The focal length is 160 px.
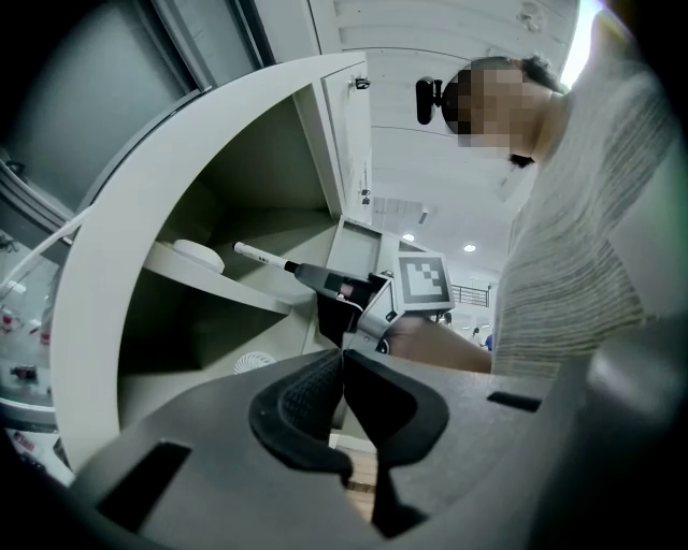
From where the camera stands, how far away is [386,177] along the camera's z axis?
1.689 metres

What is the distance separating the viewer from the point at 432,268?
0.162 metres

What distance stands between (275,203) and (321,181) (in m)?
0.189

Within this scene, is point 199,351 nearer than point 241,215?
Yes

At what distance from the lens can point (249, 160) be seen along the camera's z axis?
25.9cm

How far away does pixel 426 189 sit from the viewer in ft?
5.505

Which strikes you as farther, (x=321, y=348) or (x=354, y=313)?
(x=321, y=348)

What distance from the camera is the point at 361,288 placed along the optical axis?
0.179m

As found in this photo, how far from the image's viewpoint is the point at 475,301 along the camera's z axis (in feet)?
13.816

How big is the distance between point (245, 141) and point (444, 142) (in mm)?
1775

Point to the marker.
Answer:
(263,259)

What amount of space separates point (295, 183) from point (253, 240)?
0.598ft

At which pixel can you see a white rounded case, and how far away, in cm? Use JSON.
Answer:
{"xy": [199, 255], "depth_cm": 13.8}

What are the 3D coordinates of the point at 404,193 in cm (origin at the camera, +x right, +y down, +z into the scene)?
(76.7, -98.7, 182.9)

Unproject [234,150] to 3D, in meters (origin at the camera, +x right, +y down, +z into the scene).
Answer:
(-0.212, -0.240, 0.237)

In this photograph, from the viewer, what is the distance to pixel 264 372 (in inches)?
2.78

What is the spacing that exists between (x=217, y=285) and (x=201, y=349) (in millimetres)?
316

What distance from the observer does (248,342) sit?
287 mm

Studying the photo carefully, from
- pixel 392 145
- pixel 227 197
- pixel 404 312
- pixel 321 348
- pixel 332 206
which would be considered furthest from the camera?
pixel 392 145
